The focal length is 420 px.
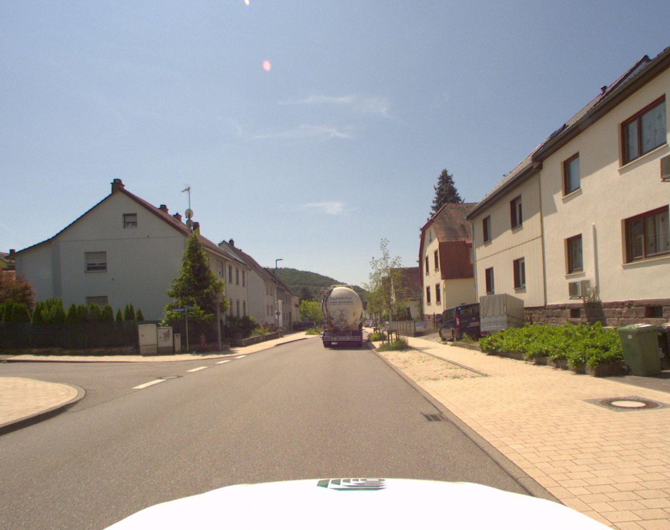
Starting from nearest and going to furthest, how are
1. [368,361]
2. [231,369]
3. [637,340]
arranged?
[637,340] < [231,369] < [368,361]

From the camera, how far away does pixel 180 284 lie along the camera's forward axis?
76.1ft

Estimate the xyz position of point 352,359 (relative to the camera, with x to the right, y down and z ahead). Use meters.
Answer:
(0.73, 3.86, 16.87)

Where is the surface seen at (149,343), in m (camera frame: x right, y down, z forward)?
(-9.05, 3.83, 20.28)

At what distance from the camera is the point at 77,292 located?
28.3 m

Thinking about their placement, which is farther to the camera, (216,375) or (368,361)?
(368,361)

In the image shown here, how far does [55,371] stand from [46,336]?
6.90 m

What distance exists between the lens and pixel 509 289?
66.9 ft

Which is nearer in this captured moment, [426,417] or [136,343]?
[426,417]

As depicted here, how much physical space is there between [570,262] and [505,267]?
5.36 m

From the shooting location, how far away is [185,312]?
22842 mm

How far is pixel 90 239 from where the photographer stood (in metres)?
28.7

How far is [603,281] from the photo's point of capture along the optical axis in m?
13.3

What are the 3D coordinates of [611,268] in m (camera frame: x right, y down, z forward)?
(8.62, 0.12, 12.89)

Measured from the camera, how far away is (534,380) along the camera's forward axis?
8.70 meters

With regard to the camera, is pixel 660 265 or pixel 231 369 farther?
pixel 231 369

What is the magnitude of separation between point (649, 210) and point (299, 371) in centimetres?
1086

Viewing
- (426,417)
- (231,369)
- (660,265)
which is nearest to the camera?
(426,417)

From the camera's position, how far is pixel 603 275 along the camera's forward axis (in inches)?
524

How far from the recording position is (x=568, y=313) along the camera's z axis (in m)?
15.2

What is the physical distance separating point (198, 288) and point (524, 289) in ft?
57.0

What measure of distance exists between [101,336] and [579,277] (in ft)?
68.1

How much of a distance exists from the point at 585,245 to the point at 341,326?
44.6 ft
